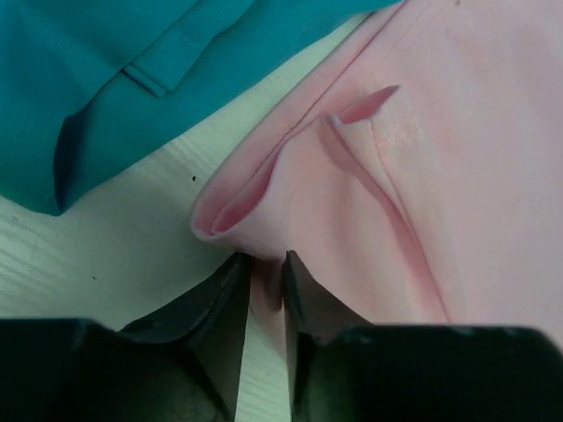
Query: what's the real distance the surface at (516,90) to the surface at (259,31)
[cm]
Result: I get 16.8 cm.
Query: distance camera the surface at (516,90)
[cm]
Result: Depth: 21.3 cm.
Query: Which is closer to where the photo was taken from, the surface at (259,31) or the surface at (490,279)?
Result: Pretty sure it's the surface at (259,31).
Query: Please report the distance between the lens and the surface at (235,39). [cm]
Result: Close to 12.6 cm.
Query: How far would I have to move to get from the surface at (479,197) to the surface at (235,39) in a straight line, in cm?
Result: Straight line: 16.6 cm.
